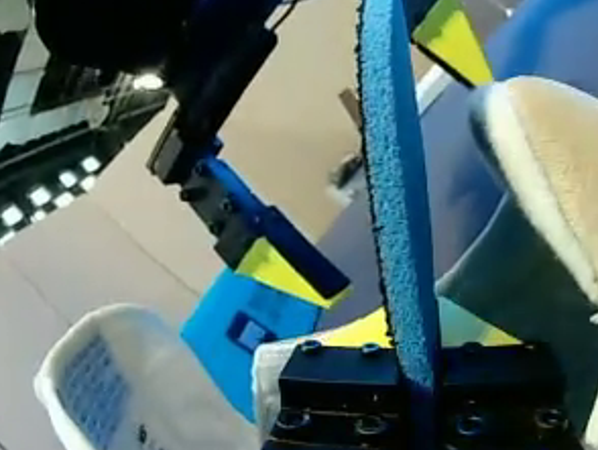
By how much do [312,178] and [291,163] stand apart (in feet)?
0.493

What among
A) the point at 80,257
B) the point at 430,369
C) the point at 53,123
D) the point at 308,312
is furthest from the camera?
the point at 53,123

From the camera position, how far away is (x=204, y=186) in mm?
173

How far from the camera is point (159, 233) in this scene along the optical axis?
2.579 meters

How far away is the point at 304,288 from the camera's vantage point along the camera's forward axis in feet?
0.502

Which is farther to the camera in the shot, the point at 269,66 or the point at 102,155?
the point at 102,155

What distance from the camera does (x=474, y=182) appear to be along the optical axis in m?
0.386

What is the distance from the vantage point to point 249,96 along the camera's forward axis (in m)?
2.498

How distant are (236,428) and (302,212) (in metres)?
2.623

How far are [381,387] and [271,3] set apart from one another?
0.450ft

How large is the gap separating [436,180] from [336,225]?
0.439 meters

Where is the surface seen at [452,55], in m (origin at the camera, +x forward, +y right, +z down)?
(0.112, 0.044, -0.049)

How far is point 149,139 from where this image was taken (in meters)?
2.689

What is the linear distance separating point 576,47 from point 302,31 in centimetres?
206.7

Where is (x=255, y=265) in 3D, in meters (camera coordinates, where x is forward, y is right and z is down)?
(0.160, -0.017, 0.015)

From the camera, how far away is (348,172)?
69.81 inches

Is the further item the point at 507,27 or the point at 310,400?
the point at 507,27

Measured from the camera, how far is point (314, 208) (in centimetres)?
271.1

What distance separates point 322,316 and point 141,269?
6.986 feet

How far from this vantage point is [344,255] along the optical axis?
0.683 metres

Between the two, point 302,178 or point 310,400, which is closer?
point 310,400

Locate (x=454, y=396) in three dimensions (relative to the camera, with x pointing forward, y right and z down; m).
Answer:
(0.075, 0.027, 0.034)

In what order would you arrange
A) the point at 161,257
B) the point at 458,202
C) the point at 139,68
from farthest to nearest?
the point at 161,257 → the point at 458,202 → the point at 139,68
